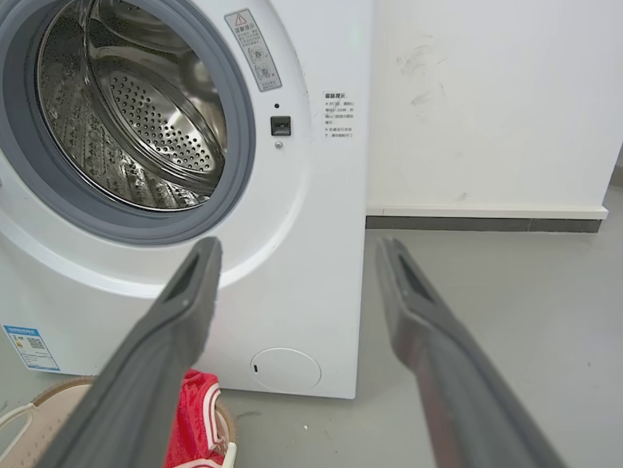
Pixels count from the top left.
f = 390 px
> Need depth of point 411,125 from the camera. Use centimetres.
Close to 97.7 cm.
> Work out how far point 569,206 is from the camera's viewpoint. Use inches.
It's 41.9 in away.
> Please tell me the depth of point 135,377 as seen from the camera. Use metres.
0.070 m, roughly.
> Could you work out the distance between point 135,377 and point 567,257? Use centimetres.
Approximately 115.3 cm.
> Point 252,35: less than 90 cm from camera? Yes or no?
Yes
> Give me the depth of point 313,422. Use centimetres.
That's 65.5 cm.
